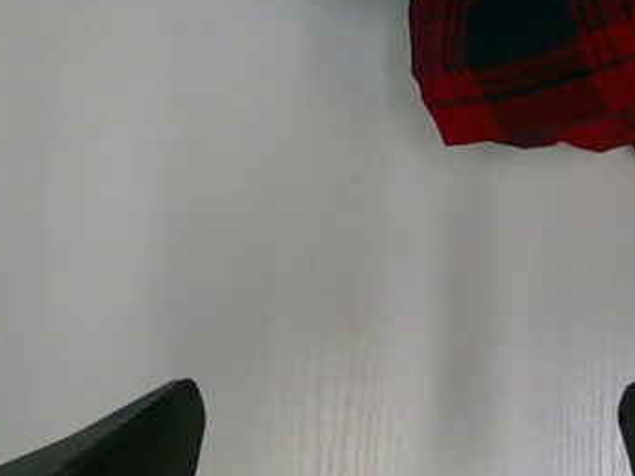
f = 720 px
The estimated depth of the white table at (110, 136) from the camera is 16 in.
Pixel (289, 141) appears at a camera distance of 15 in.
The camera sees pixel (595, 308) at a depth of 13 in.
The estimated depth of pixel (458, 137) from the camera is 11 in.
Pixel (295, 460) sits 13 in from the camera.
